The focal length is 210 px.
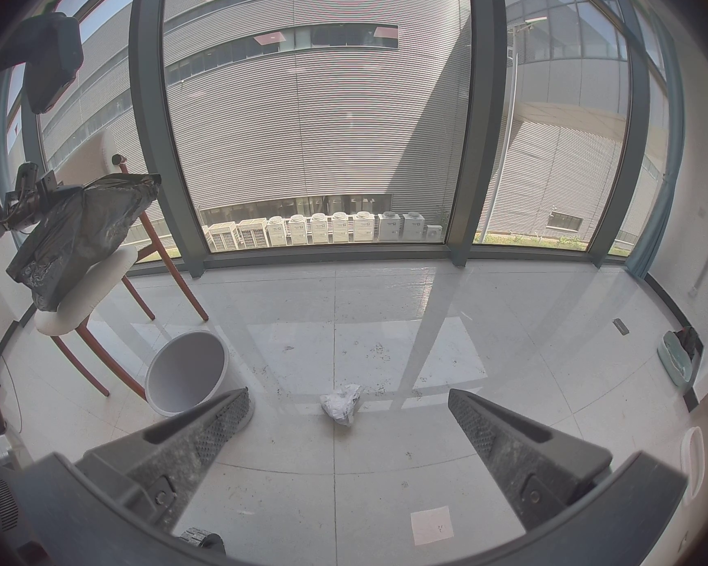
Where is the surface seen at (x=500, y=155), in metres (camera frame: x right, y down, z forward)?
(0.757, -0.669, 0.863)

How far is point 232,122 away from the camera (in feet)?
2.444

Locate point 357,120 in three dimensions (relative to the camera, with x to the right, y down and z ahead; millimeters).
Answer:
(17, -719, 802)

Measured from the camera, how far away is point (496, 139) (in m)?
0.690

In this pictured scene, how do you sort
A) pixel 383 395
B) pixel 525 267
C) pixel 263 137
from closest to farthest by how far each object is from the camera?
pixel 383 395, pixel 263 137, pixel 525 267

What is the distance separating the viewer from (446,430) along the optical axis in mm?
477

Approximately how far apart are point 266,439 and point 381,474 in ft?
1.031

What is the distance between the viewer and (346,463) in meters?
0.424

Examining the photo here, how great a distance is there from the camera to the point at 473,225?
3.124ft

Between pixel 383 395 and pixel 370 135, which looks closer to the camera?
pixel 383 395

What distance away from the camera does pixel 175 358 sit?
0.427 metres

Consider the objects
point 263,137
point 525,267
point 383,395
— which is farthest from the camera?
point 525,267

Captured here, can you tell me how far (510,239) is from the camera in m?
1.188

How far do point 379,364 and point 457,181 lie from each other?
97.1 cm

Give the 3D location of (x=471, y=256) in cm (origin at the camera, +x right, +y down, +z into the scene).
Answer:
(69.0, -16.2, 114.4)

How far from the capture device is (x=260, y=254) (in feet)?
3.586

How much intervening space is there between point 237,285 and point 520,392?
1277 mm

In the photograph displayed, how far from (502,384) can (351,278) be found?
758mm

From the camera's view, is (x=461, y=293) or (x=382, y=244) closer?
(x=461, y=293)

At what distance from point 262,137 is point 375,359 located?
3.454 ft

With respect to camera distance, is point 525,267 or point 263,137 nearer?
point 263,137

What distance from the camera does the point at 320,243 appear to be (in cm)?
115.5

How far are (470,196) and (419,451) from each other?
1.031 m
